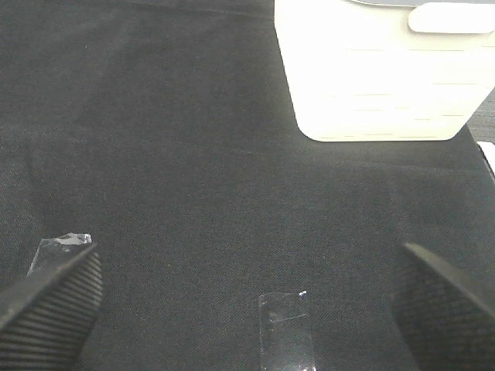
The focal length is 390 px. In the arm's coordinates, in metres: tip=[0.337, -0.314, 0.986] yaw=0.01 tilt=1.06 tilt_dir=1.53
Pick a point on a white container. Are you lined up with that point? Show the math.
White container: at (380, 74)
Going straight down, the gripper lands: below the picture
Offset right in the picture: about 0.136 m
Offset up in the picture: about 0.245 m
Picture right, in the arm's axes = (cos(yaw), sin(yaw)) = (cos(0.01), sin(0.01)) = (1.000, 0.010)
Picture up, in the arm's axes = (-sin(yaw), cos(yaw)) = (-0.010, 1.000)
Move = offset right * picture right + offset up * picture up = 0.136 * (1.000, 0.010) + 0.245 * (-0.010, 1.000) = (0.134, 0.246) m
New position = tip + move = (0.337, -0.314) + (0.134, 0.246) = (0.471, -0.068) m
Distance to move = sqrt(0.134^2 + 0.246^2) = 0.280 m
Lined up (within 0.02 m)? 0.280 >= 0.02, so no
